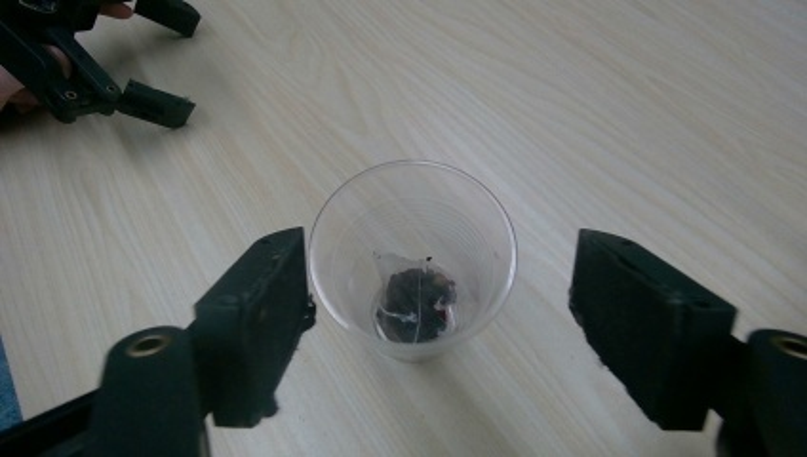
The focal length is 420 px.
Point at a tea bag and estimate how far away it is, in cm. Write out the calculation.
Location: (415, 298)
Endpoints: (377, 298), (455, 298)
Apparent span = 455 - 377 = 78 px
Real span ≈ 4.3 cm
Depth = focal length × real span / apparent span = 420 × 4.3 / 78 = 23.2 cm
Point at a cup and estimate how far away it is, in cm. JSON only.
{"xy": [452, 259], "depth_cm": 23.8}
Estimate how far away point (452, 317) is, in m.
0.222
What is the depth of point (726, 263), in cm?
23.2
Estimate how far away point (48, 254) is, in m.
0.250
